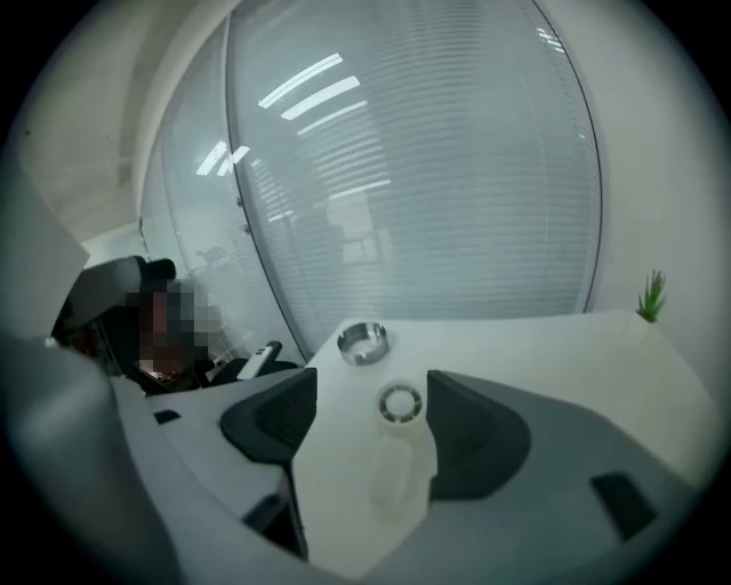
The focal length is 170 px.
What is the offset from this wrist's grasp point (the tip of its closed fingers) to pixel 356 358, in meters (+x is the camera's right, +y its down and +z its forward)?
(-0.016, 0.077, 0.197)

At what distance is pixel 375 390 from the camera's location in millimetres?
251

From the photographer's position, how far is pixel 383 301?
535 millimetres

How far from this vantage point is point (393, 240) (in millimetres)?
440

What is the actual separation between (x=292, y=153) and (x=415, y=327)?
1.904 ft

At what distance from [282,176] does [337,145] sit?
206 millimetres

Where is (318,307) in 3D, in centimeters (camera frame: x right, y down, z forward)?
(-19.9, 7.9, 64.9)

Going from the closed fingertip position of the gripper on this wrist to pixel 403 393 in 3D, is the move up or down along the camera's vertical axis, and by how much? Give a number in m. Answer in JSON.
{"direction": "down", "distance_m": 0.107}

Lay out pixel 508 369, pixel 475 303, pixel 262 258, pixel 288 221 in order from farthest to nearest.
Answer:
pixel 262 258
pixel 288 221
pixel 475 303
pixel 508 369

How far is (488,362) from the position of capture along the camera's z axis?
241 mm

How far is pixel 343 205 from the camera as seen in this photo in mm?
438

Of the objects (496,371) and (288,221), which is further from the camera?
(288,221)

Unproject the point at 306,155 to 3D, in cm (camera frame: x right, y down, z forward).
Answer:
(-17.6, -36.8, 39.9)

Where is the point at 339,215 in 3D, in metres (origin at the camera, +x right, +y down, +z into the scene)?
(-0.082, -0.200, 0.455)

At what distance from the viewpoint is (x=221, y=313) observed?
3.398ft

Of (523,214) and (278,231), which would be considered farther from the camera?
(278,231)

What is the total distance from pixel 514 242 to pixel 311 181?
1.828 feet

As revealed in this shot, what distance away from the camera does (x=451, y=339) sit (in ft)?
1.022

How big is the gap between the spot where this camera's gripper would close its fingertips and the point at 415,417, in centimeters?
16.6

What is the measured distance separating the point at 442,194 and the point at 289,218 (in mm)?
457

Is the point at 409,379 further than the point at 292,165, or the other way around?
the point at 292,165

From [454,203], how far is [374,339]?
1.161ft

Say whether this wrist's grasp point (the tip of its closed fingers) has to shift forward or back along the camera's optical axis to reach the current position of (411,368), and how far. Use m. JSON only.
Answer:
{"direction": "forward", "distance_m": 0.168}

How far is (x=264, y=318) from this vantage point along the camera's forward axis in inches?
31.26

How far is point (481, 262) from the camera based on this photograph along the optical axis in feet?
1.264

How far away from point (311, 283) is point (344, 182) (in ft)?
1.175

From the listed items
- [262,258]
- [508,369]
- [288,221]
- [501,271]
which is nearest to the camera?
[508,369]
